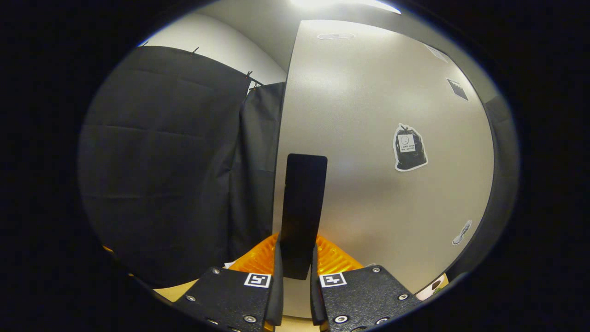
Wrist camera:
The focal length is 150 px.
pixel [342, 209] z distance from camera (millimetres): 143
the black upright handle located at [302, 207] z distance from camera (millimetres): 116
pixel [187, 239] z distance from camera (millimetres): 492
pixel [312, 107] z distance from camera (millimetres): 155
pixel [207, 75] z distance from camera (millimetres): 612
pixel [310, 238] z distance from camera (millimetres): 114
